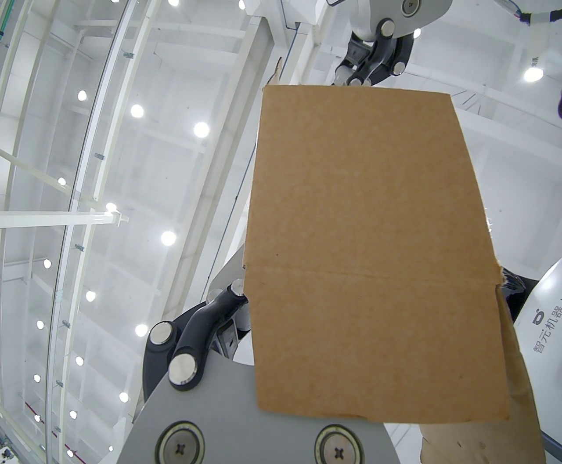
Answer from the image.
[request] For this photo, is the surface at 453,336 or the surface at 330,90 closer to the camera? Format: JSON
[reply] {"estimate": "surface at 453,336"}
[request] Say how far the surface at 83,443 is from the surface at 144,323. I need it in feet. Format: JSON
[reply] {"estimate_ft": 12}
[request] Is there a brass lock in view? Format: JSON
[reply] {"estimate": false}
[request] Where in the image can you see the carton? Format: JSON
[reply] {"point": [373, 263]}
